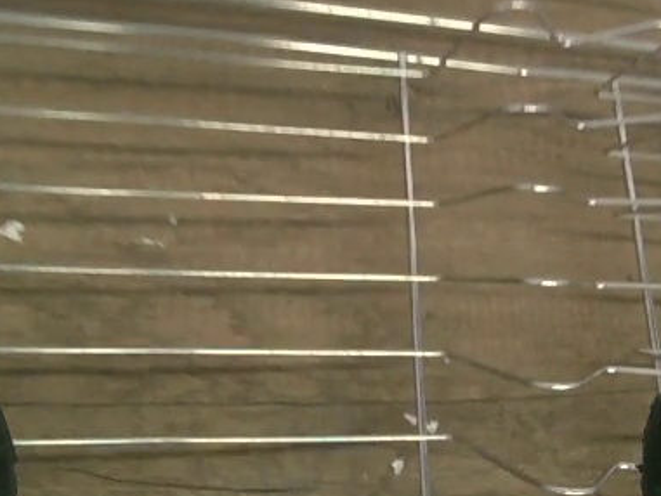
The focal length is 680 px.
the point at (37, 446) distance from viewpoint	25 cm
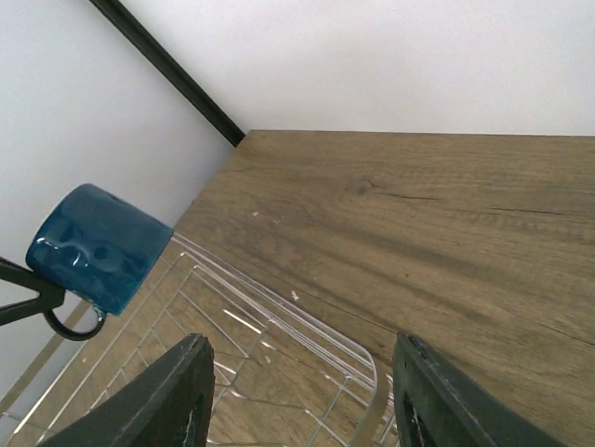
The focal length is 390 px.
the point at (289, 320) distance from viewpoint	40 cm
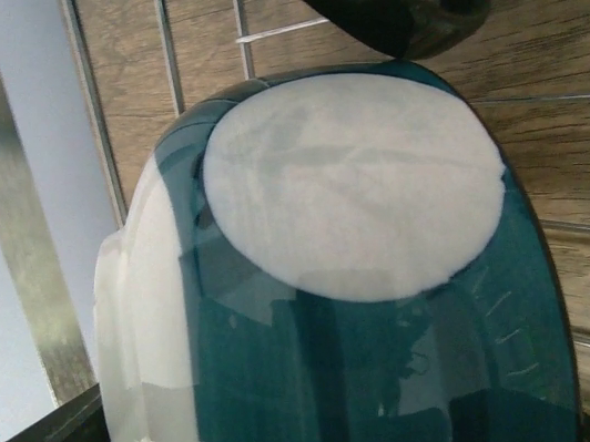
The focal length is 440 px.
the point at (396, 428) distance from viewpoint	6 cm
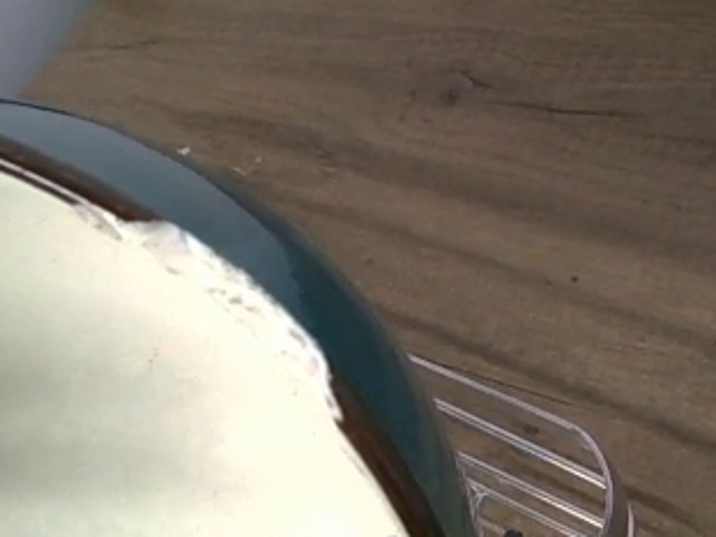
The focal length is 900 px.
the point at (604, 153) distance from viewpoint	39 cm
